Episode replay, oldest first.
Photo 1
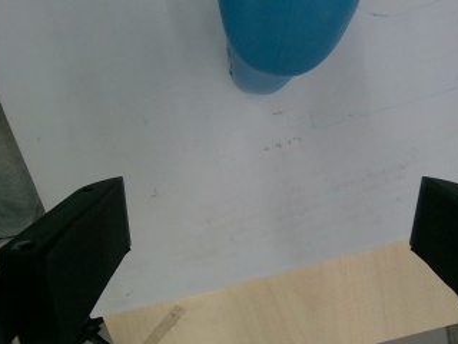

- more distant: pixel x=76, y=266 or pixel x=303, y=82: pixel x=303, y=82
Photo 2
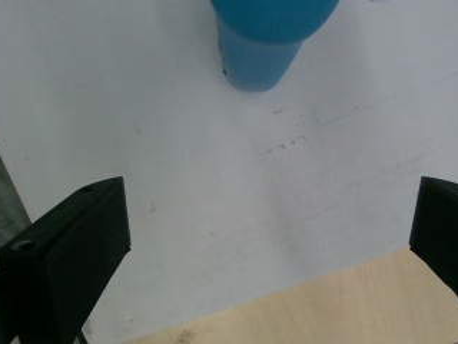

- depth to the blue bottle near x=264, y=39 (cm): 10.0
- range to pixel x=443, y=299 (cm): 26.2
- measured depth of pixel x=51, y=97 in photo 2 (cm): 25.0
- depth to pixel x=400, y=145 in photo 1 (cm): 26.4
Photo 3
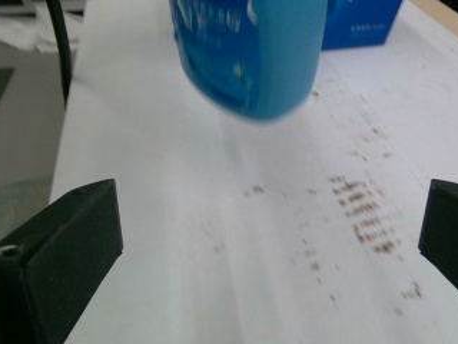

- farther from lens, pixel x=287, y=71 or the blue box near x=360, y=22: blue box near x=360, y=22
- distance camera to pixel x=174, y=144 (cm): 28.6
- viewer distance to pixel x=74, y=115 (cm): 31.1
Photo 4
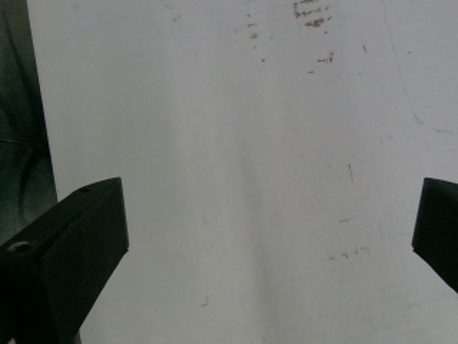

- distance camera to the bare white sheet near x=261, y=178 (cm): 25.3
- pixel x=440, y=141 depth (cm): 25.2
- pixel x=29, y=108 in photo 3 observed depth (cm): 134.6
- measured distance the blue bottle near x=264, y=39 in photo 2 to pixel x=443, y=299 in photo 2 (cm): 28.3
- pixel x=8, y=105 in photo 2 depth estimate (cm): 25.2
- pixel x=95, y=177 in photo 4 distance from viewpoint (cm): 25.6
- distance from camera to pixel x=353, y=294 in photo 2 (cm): 26.4
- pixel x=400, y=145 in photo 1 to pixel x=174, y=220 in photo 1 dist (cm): 20.9
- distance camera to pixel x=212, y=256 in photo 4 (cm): 24.8
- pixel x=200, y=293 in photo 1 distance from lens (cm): 29.4
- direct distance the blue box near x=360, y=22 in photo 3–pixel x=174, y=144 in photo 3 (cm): 27.1
